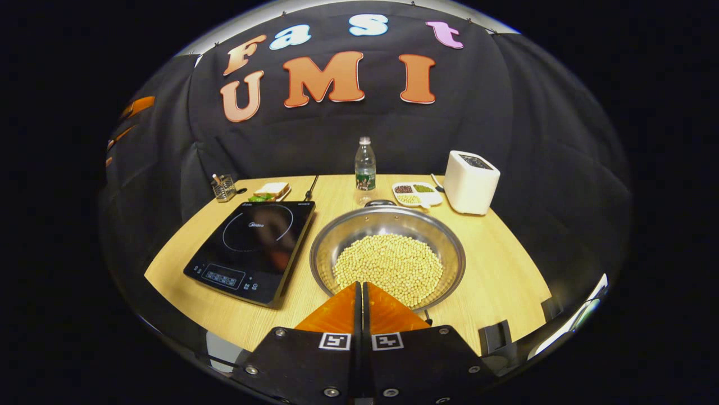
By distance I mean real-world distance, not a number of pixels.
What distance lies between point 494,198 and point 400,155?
0.588m

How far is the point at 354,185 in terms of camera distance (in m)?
0.664

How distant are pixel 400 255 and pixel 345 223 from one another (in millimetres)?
125

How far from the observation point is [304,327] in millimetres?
74

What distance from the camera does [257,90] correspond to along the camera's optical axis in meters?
0.567

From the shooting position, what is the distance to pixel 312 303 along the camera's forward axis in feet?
0.777

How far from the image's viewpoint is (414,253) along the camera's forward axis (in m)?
0.315

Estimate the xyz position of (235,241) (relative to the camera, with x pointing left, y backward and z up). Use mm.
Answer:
(256, -297, -79)

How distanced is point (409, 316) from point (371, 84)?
825 mm

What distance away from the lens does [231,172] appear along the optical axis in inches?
32.64

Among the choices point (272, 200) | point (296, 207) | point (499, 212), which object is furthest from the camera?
point (499, 212)

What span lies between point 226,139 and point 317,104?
1.805 feet

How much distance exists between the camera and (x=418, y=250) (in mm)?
321

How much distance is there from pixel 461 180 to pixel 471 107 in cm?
52.9

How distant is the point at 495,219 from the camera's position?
1.376 ft

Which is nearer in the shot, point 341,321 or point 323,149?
point 341,321

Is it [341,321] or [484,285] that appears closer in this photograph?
[341,321]

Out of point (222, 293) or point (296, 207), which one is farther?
point (296, 207)

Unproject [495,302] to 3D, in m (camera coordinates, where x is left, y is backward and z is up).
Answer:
(-0.229, -0.199, -0.185)

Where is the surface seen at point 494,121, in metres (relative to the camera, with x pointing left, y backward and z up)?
(-0.649, -0.596, 0.467)

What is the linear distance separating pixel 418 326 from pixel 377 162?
0.791 metres

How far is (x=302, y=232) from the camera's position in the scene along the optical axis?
1.119 feet

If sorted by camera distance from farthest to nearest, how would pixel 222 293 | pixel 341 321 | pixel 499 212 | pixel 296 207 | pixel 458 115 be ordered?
pixel 499 212 > pixel 458 115 > pixel 296 207 > pixel 222 293 > pixel 341 321
